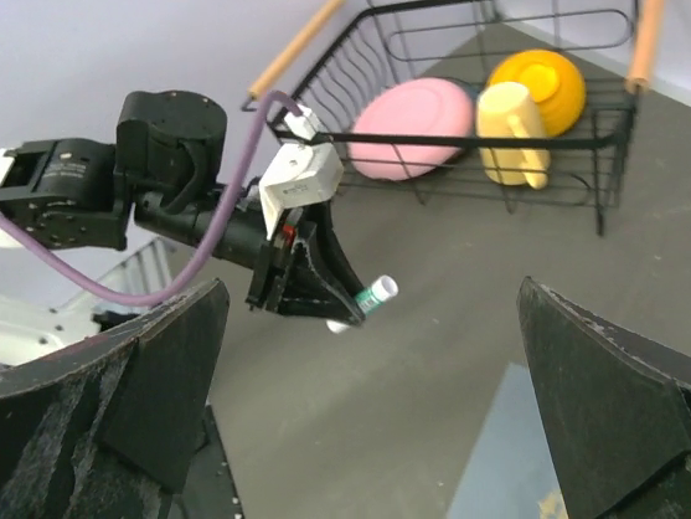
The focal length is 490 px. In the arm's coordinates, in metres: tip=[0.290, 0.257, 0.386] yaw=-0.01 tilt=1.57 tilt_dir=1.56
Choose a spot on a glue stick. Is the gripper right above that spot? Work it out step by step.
Glue stick: at (383, 288)
Where the gripper would land: (519, 510)
Gap right in the image ≈ -0.070 m
Gap up in the image ≈ 0.147 m
Image right, in the arm's axes = (cos(yaw), sin(yaw)) = (cos(-0.01), sin(-0.01)) = (1.000, -0.010)
Image up, in the arm's axes = (-sin(yaw), cos(yaw)) = (0.010, 1.000)
Move = gap right × image right + gap up × image up = -0.070 × (1.000, -0.010) + 0.147 × (0.010, 1.000) = (-0.069, 0.148) m
New position = tip + move = (0.290, 0.257) + (-0.069, 0.148) = (0.221, 0.405) m
Distance to move = √((-0.069)² + 0.148²) = 0.163 m
Lined up (within 0.02 m)? 0.163 ≥ 0.02, so no
